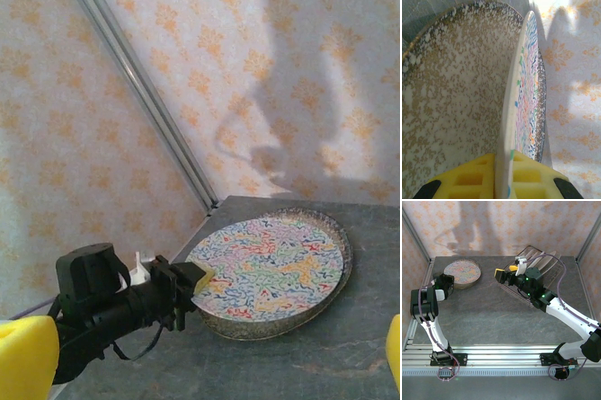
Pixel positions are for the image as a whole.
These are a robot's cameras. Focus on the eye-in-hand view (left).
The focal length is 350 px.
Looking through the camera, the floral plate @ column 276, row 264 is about 0.552 meters away.
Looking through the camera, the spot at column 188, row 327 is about 0.583 meters away.
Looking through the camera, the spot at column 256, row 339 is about 0.484 meters away.
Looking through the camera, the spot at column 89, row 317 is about 0.423 meters away.
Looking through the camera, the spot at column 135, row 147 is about 0.769 meters away.
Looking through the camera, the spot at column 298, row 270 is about 0.526 meters away.
